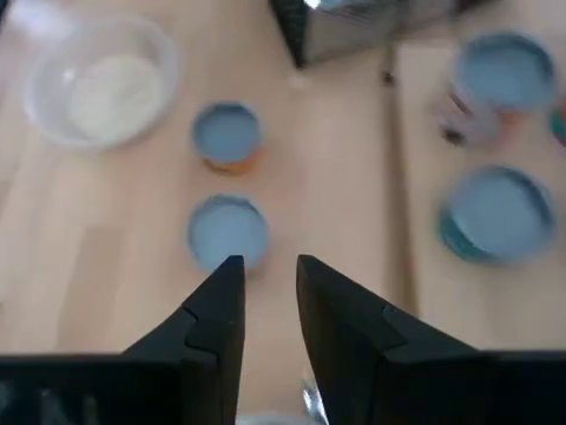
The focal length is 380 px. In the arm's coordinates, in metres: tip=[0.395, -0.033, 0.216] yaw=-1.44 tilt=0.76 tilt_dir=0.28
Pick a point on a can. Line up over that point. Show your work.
Can: at (228, 135)
Spot straight below the gripper: (287, 339)
Error right in the image ≈ -0.046 m
Error up in the image ≈ 0.180 m
Image right, in the arm's axes = (cos(yaw), sin(yaw)) = (cos(-1.44), sin(-1.44)) = (0.130, -0.991)
Image up, in the arm's axes = (-sin(yaw), cos(yaw)) = (0.991, 0.130)
Move = error right × image right + error up × image up = -0.046 × (0.130, -0.991) + 0.180 × (0.991, 0.130) = (0.172, 0.069) m
Goal = tip + move = (0.395, -0.033) + (0.172, 0.069) = (0.567, 0.036) m
Distance to move = √(0.172² + 0.069²) = 0.185 m
Lined up to begin with (within 0.02 m)? 0.185 ≥ 0.02, so no
